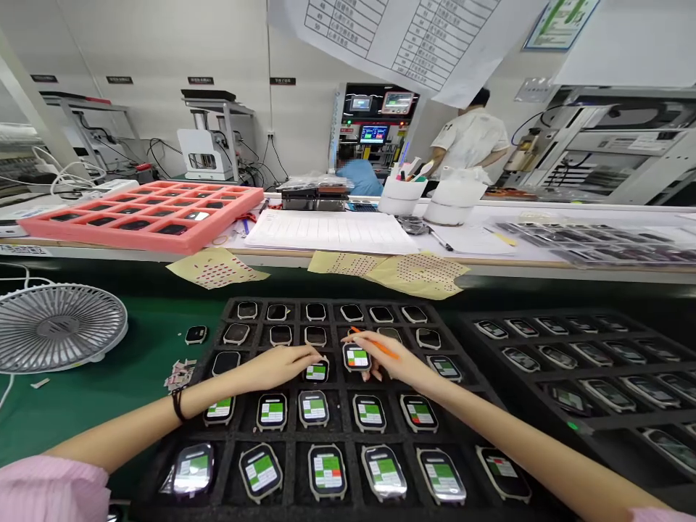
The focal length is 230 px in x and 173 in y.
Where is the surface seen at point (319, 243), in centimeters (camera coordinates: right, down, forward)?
(-5.2, -4.1, 40.5)

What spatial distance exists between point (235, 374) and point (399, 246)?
0.356 m

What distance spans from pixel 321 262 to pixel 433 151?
2.229m

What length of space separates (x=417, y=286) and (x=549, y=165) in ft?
4.513

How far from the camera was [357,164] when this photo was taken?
2.150m

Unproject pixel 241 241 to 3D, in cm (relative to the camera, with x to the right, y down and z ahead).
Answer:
(-18.5, -4.5, 37.4)

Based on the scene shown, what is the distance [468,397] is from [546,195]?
1.326 metres

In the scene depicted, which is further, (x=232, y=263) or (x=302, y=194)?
(x=302, y=194)

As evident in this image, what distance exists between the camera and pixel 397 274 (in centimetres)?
44.5

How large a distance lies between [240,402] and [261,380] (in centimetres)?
8.4

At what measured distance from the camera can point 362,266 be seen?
41.9cm

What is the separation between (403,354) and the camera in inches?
12.70

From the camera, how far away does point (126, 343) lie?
37.9cm

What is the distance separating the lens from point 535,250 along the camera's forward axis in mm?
482

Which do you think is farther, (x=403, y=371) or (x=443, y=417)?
(x=443, y=417)

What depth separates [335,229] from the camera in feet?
1.517

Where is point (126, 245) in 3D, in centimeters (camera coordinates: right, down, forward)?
(-34.3, -3.4, 29.9)

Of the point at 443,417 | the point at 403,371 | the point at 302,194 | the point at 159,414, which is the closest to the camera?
the point at 159,414

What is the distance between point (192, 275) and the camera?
0.394 m

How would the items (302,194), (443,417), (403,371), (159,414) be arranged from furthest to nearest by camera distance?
(302,194) > (443,417) > (403,371) > (159,414)

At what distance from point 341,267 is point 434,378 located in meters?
0.232

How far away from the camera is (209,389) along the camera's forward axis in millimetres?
233
